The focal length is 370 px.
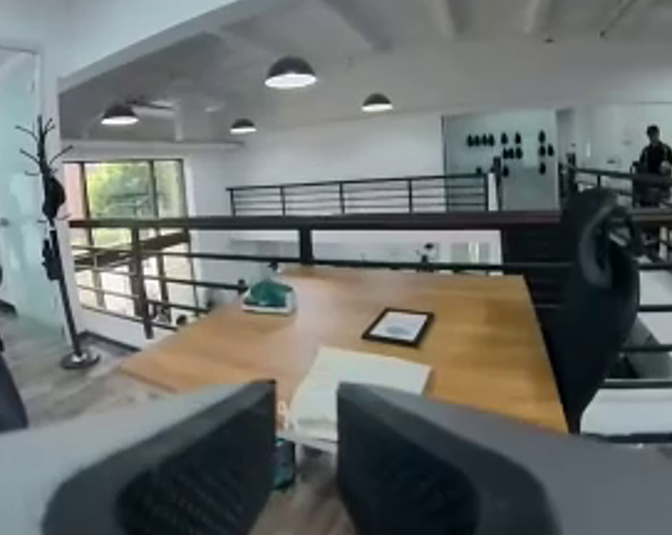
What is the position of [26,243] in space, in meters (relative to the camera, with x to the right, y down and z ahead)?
(-2.574, -0.115, 2.549)

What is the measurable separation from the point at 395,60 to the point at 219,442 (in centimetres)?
707.9

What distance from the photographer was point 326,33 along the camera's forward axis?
500.0 centimetres

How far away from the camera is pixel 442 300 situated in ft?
3.985

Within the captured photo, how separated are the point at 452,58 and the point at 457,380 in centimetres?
649.1

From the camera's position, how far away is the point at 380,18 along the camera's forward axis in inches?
187.64

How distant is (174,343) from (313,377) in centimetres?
43.6

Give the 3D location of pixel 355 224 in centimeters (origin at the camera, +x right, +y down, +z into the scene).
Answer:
(9.2, -19.9, 172.5)

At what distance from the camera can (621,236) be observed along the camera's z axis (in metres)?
0.654

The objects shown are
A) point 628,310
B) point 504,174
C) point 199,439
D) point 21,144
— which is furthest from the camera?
point 504,174

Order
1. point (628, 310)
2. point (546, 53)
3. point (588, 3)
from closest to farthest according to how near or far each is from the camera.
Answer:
point (628, 310), point (588, 3), point (546, 53)

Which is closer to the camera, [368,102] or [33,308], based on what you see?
[33,308]

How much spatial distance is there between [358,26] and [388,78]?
1.439 metres

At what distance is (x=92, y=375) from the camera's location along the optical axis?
7.199 ft

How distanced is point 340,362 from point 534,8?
5927mm

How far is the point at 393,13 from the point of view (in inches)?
181.67

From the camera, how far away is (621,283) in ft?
1.917

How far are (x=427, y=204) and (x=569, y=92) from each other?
3215 mm

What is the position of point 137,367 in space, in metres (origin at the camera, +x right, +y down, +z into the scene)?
(-0.485, 0.262, 0.859)

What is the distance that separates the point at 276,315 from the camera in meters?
1.171

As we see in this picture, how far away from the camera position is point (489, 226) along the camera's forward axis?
1502mm

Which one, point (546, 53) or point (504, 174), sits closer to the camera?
point (546, 53)

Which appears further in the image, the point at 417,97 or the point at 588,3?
the point at 417,97
